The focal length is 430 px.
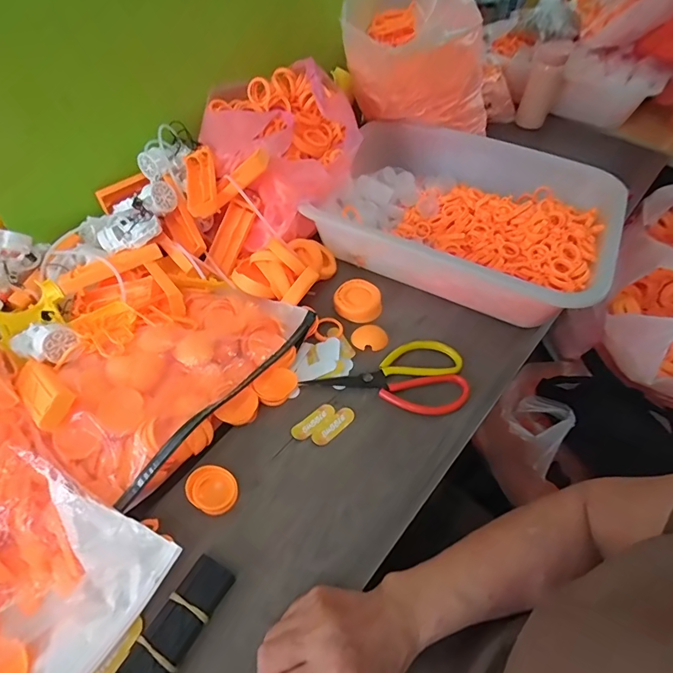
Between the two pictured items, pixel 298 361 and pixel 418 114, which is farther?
pixel 418 114

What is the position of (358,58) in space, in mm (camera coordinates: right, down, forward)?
(28, -354, 544)

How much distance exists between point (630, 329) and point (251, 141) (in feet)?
1.945

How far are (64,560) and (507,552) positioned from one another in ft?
1.126

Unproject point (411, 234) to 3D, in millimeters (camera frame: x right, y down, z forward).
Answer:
(103, -140, 584)

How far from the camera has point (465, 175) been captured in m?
0.690

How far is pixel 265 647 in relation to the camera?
277 mm

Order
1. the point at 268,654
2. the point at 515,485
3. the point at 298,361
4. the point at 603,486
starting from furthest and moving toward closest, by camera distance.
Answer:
the point at 515,485
the point at 298,361
the point at 603,486
the point at 268,654

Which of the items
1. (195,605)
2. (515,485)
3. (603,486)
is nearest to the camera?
(195,605)

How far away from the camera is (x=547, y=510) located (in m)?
0.351

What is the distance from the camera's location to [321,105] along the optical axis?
1.825 feet

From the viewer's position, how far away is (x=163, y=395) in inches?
15.91

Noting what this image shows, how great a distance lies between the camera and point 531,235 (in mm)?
502

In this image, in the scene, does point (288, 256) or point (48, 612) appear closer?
point (48, 612)

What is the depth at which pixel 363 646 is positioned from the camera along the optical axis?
0.903 feet

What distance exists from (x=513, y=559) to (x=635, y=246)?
512 millimetres

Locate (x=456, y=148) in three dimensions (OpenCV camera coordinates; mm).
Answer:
(183, -286, 649)

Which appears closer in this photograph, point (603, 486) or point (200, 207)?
point (603, 486)

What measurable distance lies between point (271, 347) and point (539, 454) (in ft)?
1.233

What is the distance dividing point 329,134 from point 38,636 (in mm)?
610

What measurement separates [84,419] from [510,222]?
516 millimetres

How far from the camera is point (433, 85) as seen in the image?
1.925 feet

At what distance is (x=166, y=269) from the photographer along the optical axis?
0.501 metres
